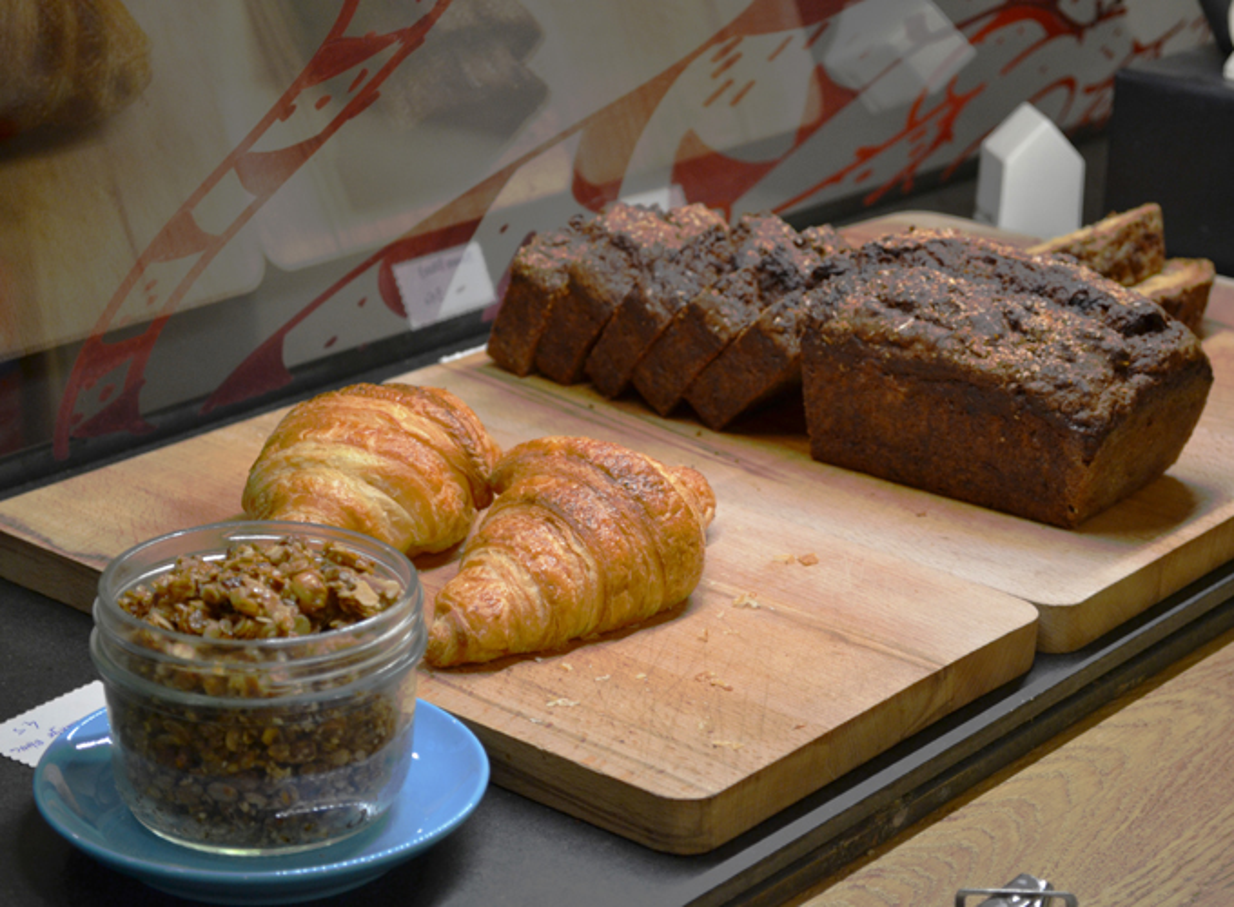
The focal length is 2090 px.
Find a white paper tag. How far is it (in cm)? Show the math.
Position in the image: (443, 283)
Opposite edges: (401, 296), (487, 271)
Size in pixels = √((487 − 401)² + (296 − 271)²) = 90 px
True size ≈ 4.5 cm
Distance = focal length × true size / size in pixels = 2090 × 4.5 / 90 = 104.5 cm
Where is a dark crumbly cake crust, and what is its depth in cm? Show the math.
Position in the image: (995, 376)
Opposite edges: (803, 340), (1198, 416)
Size in pixels = √((1198 − 803)² + (416 − 340)²) = 402 px
True size ≈ 16.7 cm
Distance = focal length × true size / size in pixels = 2090 × 16.7 / 402 = 86.8 cm
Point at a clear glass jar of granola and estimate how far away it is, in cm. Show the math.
Position in the image: (258, 681)
Opposite edges: (233, 851), (284, 525)
Size in pixels = √((284 − 233)² + (851 − 525)²) = 330 px
True size ≈ 9.9 cm
Distance = focal length × true size / size in pixels = 2090 × 9.9 / 330 = 62.7 cm
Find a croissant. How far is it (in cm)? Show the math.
Position in the image: (572, 550)
Opposite edges: (430, 630), (703, 477)
Size in pixels = √((703 − 430)² + (630 − 477)²) = 313 px
True size ≈ 11.2 cm
Distance = focal length × true size / size in pixels = 2090 × 11.2 / 313 = 74.8 cm
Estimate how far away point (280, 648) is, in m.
0.610
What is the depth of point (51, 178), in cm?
85.7
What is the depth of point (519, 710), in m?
0.709
